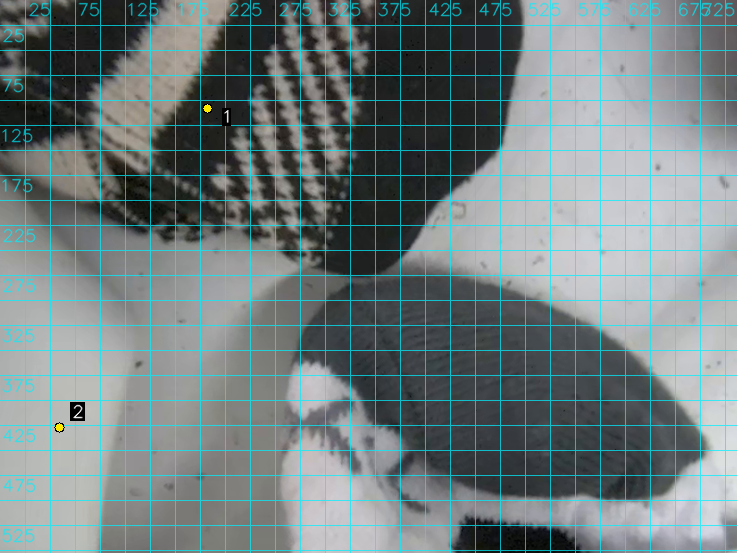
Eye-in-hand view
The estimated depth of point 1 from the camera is 9.7 cm.
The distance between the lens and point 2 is 9.3 cm.
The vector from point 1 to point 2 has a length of 5.0 cm.
